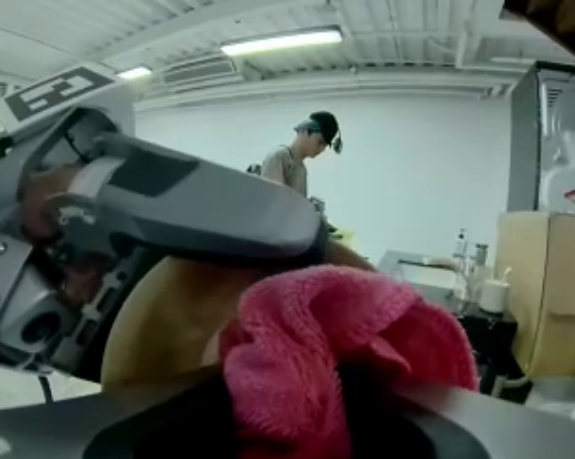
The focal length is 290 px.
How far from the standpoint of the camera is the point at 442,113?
2814 mm

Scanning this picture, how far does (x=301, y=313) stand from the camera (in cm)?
8.1

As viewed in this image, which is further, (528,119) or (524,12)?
(524,12)

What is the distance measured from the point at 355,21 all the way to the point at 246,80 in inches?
64.39

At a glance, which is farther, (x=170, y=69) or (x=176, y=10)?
(x=170, y=69)

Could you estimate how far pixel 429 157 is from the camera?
2916 mm

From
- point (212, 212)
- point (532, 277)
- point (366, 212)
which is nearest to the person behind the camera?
point (212, 212)

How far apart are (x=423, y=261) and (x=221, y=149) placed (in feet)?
10.561

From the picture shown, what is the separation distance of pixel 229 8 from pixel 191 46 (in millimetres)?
1135

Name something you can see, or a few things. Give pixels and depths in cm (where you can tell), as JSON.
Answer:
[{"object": "bowl", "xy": [168, 330]}, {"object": "cloth", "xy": [328, 368], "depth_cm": 7.7}]

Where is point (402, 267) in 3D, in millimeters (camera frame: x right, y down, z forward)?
(579, 194, 1380)

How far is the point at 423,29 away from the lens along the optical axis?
7.267 feet

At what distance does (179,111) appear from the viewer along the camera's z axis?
4176 mm

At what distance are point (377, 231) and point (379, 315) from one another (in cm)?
326.5

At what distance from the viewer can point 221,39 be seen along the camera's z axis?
286.6 centimetres

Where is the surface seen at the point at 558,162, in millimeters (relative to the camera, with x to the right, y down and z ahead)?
(1328, -323, 1066)

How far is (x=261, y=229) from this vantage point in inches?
3.73

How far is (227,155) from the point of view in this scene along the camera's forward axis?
3.879 m
